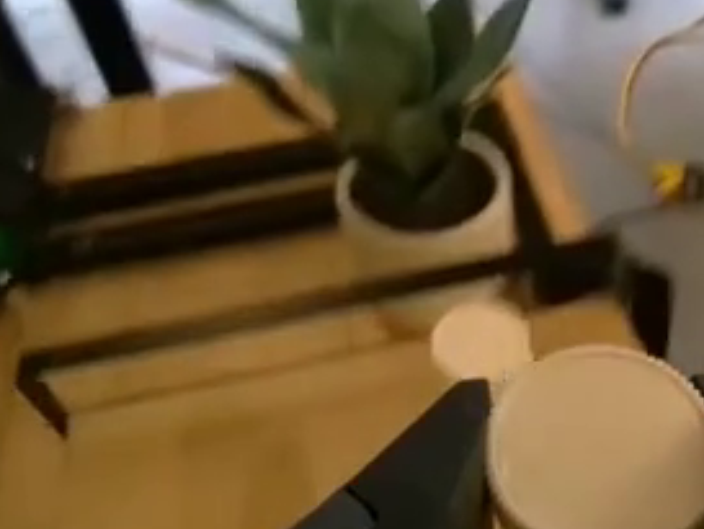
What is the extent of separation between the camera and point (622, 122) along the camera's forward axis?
1.862m

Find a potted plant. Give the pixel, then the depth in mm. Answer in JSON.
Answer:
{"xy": [388, 63], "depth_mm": 412}

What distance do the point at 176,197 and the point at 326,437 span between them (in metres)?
0.347

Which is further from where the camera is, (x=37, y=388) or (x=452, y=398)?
(x=37, y=388)

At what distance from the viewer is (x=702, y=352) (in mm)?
1409

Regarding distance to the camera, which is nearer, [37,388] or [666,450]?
[666,450]

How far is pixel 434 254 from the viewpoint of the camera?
1.464 feet

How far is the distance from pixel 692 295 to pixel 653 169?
35.8 cm

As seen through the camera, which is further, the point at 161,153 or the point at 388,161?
the point at 161,153

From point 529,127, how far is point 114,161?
0.300 meters

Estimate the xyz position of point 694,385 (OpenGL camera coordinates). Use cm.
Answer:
(4.1, -1.5, -9.5)

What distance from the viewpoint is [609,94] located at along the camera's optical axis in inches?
76.43

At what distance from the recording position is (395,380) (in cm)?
28.9

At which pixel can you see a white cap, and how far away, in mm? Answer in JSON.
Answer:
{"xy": [483, 341], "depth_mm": 223}

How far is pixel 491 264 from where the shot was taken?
296 millimetres

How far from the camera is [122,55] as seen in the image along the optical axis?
148.9cm

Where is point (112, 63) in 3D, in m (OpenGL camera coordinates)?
(-0.386, 0.335, -1.497)

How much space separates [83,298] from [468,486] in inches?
20.03

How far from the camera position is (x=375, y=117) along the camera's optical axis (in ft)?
1.338
